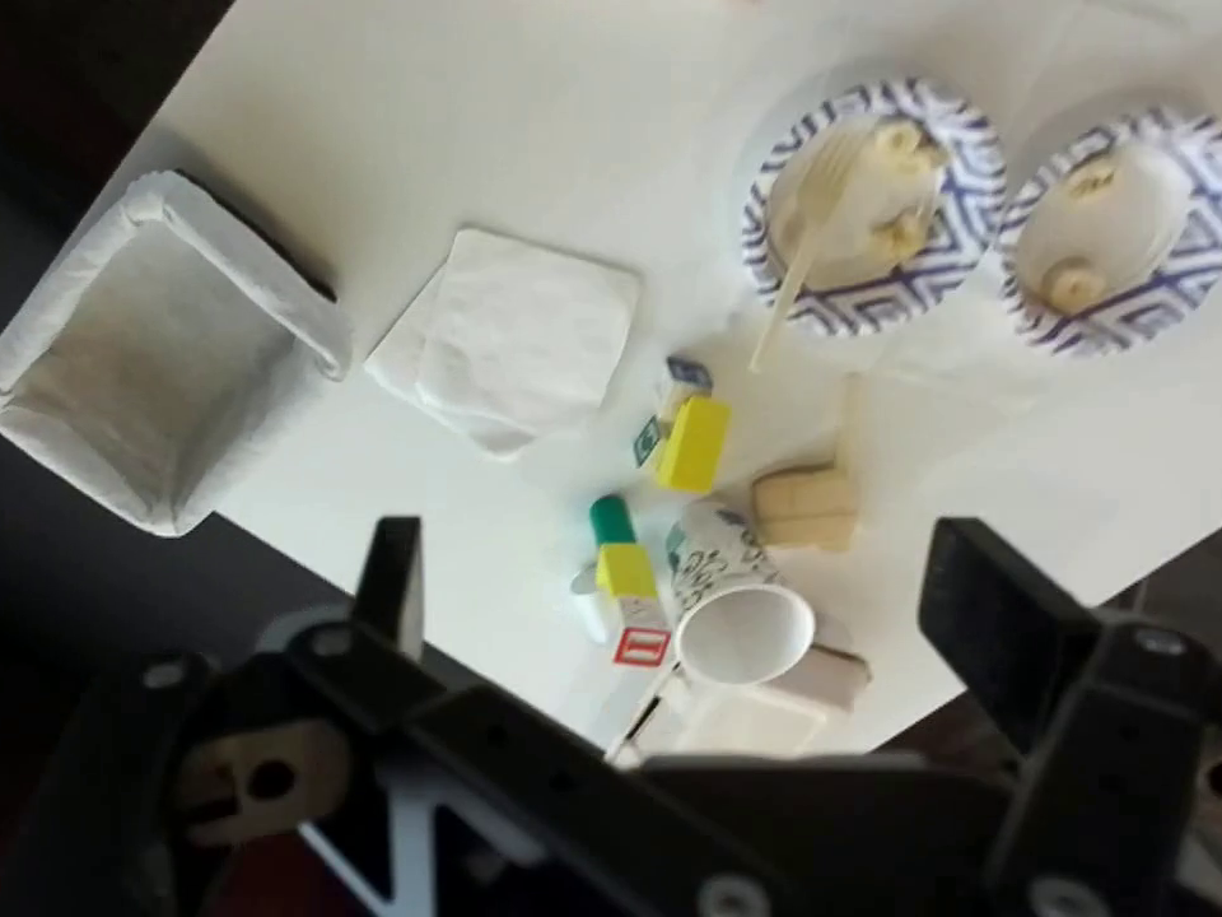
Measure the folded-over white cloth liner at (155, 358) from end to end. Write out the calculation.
True size ≈ 14.5 cm
Edges: (55, 266), (257, 453)
Apparent size = sqrt((257 - 55)^2 + (453 - 266)^2) = 275 px
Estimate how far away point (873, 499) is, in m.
0.686
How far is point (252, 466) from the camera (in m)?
0.552
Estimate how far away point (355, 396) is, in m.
0.626
